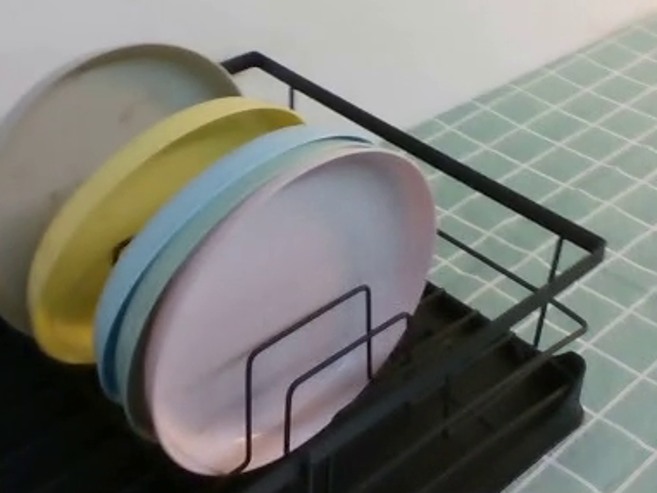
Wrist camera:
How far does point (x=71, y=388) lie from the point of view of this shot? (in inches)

25.1

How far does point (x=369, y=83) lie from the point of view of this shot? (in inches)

34.3

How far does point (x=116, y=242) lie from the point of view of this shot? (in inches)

22.2

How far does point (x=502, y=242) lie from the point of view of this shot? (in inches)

31.1

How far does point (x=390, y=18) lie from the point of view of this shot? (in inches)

33.5

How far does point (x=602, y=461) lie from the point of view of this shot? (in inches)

23.9

